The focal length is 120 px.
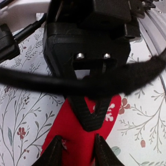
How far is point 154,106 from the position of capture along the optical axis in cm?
11.8

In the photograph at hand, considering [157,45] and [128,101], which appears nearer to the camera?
[128,101]

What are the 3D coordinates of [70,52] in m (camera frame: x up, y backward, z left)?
(0.018, -0.068, 0.007)

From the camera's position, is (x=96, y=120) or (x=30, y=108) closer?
(x=96, y=120)

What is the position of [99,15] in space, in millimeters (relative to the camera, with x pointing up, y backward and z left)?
(36, -56, -9)

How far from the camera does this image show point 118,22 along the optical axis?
0.213 ft

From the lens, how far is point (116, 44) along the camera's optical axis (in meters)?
0.081

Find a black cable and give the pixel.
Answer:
(38, 81)

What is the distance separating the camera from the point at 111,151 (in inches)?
2.64

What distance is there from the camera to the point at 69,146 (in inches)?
3.37

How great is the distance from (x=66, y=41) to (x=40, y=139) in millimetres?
116

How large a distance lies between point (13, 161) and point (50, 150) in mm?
99

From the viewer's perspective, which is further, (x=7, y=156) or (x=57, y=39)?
(x=7, y=156)

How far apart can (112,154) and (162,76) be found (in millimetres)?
123

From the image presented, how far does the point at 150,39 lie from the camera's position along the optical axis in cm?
17.0

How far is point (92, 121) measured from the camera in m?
0.092

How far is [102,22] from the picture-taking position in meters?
0.065

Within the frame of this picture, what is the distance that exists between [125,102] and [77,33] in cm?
9.6
